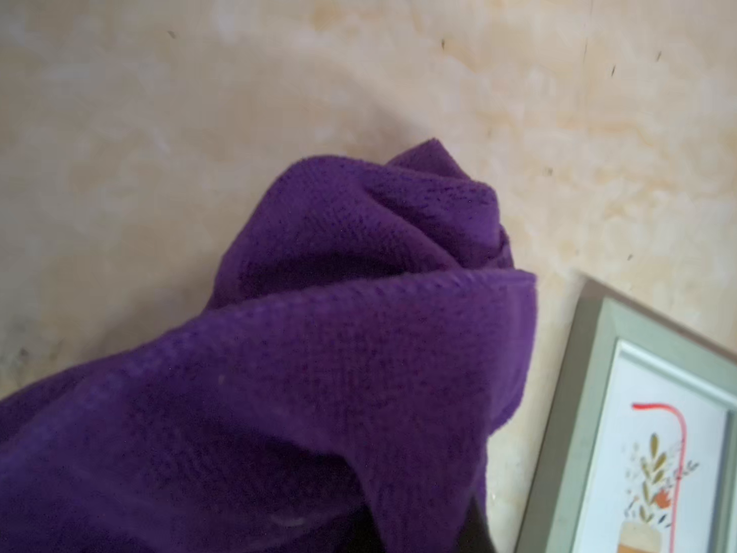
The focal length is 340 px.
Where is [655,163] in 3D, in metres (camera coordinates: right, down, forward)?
(0.212, -0.078, 0.221)

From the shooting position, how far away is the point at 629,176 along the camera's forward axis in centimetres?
21.6

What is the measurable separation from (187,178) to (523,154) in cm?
19.5

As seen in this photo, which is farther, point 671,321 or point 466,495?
point 671,321

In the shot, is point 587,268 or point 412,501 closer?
point 412,501

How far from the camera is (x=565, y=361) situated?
192mm

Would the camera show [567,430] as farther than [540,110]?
No

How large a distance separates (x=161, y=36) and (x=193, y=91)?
32 mm

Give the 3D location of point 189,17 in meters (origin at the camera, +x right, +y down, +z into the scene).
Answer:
(-0.094, -0.131, 0.191)

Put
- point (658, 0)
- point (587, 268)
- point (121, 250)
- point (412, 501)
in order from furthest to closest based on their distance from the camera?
point (658, 0) → point (587, 268) → point (121, 250) → point (412, 501)

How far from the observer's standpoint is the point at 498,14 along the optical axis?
0.710 feet

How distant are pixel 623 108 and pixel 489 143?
117mm

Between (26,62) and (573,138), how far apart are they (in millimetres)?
303

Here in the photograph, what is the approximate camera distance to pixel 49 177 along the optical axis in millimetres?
175

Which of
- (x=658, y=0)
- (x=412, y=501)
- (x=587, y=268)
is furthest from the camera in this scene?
(x=658, y=0)

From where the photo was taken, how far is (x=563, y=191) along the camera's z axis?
0.680 ft

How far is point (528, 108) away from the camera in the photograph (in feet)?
0.692

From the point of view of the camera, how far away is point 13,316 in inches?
6.59

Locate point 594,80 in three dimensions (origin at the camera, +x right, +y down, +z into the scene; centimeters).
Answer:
(16.4, -13.3, 22.1)

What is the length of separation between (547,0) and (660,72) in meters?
0.106

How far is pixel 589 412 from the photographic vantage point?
188mm

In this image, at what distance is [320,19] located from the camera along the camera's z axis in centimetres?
20.0

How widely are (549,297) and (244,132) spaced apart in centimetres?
19.7
